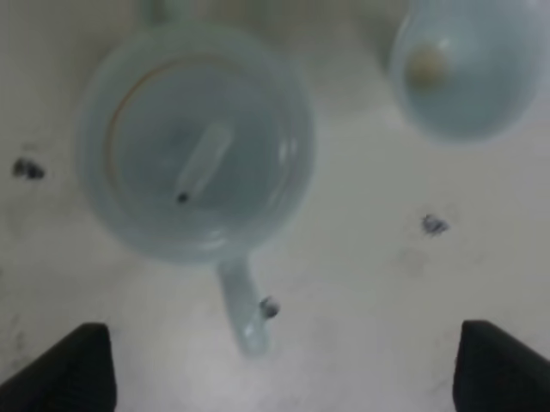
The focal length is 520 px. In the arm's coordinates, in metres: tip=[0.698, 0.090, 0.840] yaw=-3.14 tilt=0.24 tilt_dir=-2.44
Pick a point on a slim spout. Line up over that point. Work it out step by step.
Slim spout: at (245, 313)
Spot straight below the gripper: (243, 224)
Offset right in the picture ≈ -0.008 m
Offset up in the picture ≈ -0.008 m
Picture right, in the arm's axes = (cos(yaw), sin(yaw)) = (cos(-3.14), sin(-3.14)) = (-1.000, -0.002)
Picture up, in the arm's axes = (-sin(yaw), cos(yaw)) = (0.002, -1.000)
Move = offset right × picture right + offset up × picture up = -0.008 × (-1.000, -0.002) + (-0.008) × (0.002, -1.000) = (0.008, 0.008) m
New position = tip + move = (0.698, 0.090) + (0.008, 0.008) = (0.706, 0.098) m
Length of the move = √(0.008² + 0.008²) = 0.011 m
Lined up before moving (within 0.02 m)? 0.011 < 0.02, so yes
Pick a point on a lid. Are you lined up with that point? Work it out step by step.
Lid: at (201, 154)
Spot straight below the gripper: (243, 224)
Offset right in the picture ≈ -0.019 m
Offset up in the picture ≈ 0.041 m
Picture right, in the arm's axes = (cos(yaw), sin(yaw)) = (cos(-3.14), sin(-3.14)) = (-1.000, -0.002)
Picture up, in the arm's axes = (-sin(yaw), cos(yaw)) = (0.002, -1.000)
Move = offset right × picture right + offset up × picture up = -0.019 × (-1.000, -0.002) + 0.041 × (0.002, -1.000) = (0.019, -0.041) m
New position = tip + move = (0.698, 0.090) + (0.019, -0.041) = (0.717, 0.049) m
Length of the move = √(0.019² + (-0.041)²) = 0.045 m
Lined up (within 0.02 m)? 0.045 ≥ 0.02, so no
